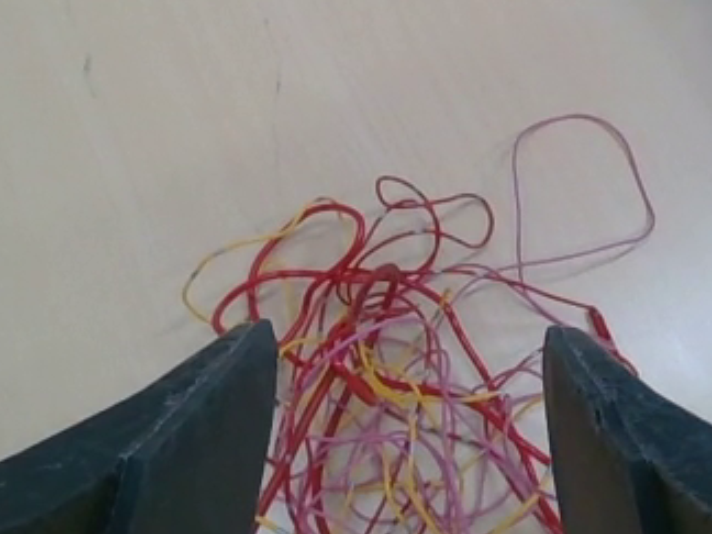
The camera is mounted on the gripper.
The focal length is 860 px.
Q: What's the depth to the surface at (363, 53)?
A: 36.6cm
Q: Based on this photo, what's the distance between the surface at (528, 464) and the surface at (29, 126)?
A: 23.7cm
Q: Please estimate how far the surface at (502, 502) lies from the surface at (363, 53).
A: 19.1cm
